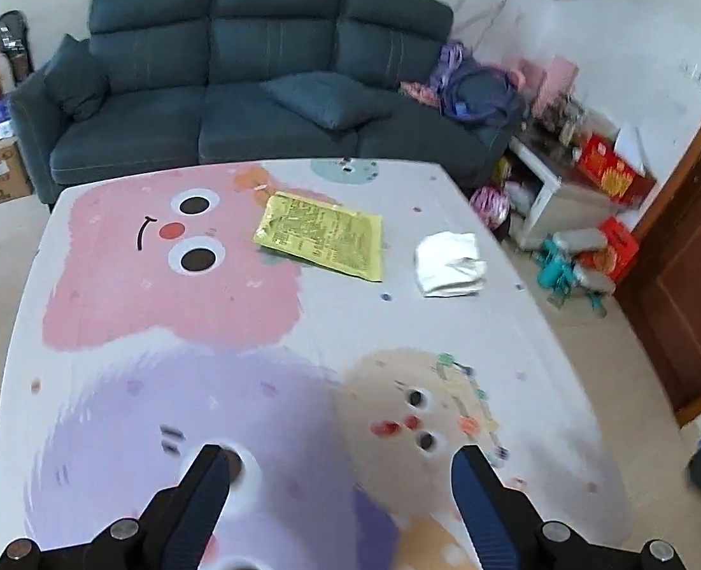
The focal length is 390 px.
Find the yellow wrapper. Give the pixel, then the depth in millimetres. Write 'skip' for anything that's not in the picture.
(322, 234), 444mm
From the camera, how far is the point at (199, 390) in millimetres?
318
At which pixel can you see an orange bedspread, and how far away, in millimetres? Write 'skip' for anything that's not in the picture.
skip
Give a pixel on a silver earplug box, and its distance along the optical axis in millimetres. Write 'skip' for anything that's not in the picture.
skip
